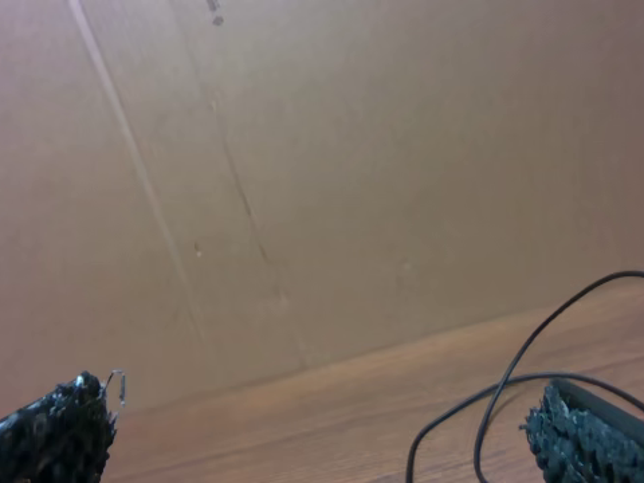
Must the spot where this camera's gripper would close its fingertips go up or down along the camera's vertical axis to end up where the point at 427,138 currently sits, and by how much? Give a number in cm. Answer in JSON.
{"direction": "up", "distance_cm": 17.5}

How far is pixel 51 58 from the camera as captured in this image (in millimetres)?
639

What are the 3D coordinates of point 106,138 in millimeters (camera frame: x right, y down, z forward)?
(-321, -153, 653)

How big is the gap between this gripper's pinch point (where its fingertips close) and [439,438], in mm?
388

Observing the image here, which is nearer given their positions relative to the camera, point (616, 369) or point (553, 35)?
point (616, 369)

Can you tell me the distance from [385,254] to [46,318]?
56.8 cm

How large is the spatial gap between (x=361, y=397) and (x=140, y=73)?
0.544 m

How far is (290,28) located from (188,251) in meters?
0.354

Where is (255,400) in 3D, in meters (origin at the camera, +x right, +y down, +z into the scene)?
(-0.097, 0.233, 0.640)

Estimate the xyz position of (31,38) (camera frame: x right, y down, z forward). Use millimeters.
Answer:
(-425, -298, 638)

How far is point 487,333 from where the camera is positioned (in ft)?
1.929

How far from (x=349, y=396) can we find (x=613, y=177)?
1.493ft

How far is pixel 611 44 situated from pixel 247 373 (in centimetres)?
68.5

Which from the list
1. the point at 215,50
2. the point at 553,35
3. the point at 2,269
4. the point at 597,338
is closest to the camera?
the point at 597,338

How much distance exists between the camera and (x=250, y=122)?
0.620m

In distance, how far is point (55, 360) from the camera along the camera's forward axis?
73.8cm

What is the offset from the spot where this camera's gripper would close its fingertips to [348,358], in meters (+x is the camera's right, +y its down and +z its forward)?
(0.038, 0.144, 0.567)

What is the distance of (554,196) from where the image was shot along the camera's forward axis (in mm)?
584

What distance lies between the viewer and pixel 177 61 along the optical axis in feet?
2.020

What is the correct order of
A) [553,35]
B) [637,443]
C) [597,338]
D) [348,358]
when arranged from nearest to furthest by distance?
1. [637,443]
2. [597,338]
3. [553,35]
4. [348,358]

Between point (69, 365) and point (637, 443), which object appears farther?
point (69, 365)

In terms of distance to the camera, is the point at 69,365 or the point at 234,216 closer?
the point at 234,216

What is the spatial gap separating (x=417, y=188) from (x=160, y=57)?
0.410m

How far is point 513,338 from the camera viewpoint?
55.2cm

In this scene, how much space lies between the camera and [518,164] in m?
0.582

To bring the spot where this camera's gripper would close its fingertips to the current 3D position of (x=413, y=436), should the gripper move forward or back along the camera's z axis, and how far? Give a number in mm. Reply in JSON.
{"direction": "forward", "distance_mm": 349}

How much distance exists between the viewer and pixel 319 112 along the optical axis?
0.604 metres
